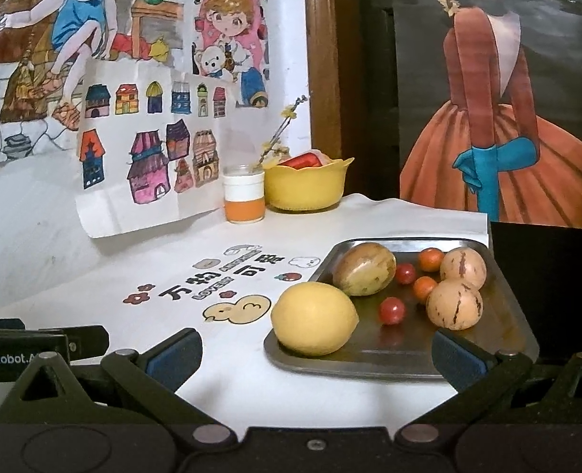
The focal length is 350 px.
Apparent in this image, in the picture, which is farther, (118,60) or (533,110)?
(533,110)

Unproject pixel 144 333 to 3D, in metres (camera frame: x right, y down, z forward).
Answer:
(-0.138, 0.089, 0.304)

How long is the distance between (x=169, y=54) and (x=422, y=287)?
540mm

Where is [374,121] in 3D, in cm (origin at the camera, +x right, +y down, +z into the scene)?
(24.7, -34.6, 100.7)

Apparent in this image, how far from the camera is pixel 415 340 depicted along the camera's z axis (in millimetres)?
266

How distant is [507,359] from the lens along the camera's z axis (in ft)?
0.248

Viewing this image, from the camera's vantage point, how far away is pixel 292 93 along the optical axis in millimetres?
875

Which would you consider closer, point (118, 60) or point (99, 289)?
point (99, 289)

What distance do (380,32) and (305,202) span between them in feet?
2.040

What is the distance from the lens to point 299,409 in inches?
8.12

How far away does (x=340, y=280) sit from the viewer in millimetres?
338

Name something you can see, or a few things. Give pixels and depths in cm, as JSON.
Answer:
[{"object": "metal tray", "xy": [510, 299], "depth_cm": 27.1}, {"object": "mottled mango", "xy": [364, 269], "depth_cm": 33.5}, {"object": "orange-banded jar", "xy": [244, 194], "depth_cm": 67.1}, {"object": "yellow bowl", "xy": [306, 187], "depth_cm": 70.2}, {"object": "yellow lemon", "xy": [315, 319], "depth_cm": 24.4}]

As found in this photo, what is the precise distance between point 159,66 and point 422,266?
0.508 metres

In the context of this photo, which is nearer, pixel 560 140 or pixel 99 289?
pixel 99 289

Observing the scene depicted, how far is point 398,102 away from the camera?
95.8cm

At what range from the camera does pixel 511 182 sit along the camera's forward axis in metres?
0.871

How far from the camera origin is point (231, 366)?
0.255 metres

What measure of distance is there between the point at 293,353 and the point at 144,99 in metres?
0.452
